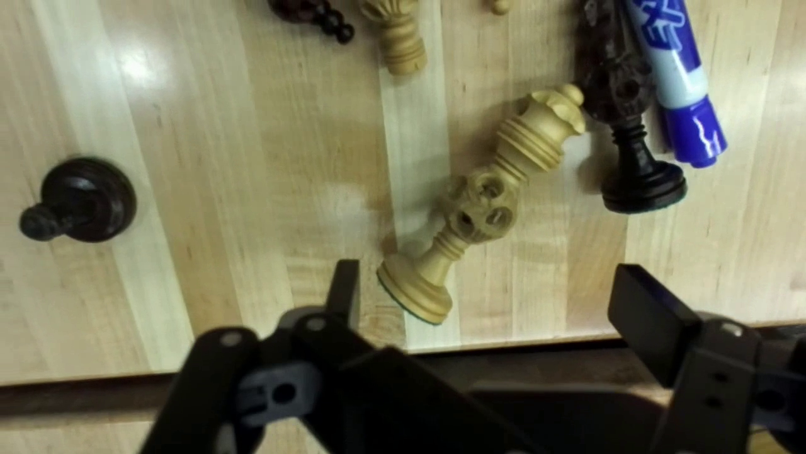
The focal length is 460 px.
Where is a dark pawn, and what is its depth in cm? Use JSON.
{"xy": [85, 210], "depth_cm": 18.7}
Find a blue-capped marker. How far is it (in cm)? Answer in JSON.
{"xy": [672, 24], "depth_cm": 16.4}
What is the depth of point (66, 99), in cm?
18.7
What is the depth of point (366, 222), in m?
0.207
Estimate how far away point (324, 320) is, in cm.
11.4
